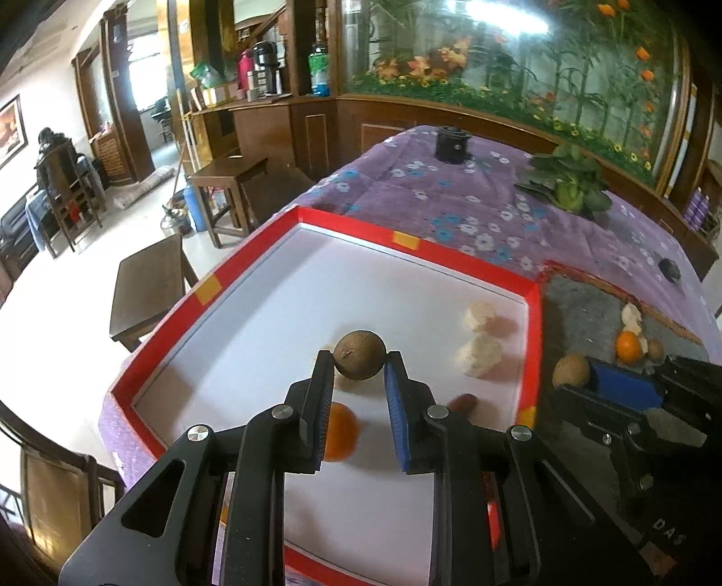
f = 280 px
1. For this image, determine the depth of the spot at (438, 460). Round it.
Approx. 6 centimeters.
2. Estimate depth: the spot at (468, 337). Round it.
Approx. 21 centimeters.
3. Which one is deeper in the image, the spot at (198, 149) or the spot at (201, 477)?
The spot at (198, 149).
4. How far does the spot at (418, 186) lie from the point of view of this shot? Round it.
Approx. 38 centimeters.
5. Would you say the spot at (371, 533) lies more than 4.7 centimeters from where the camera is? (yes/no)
Yes.
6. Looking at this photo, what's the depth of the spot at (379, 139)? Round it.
Approx. 126 centimeters.
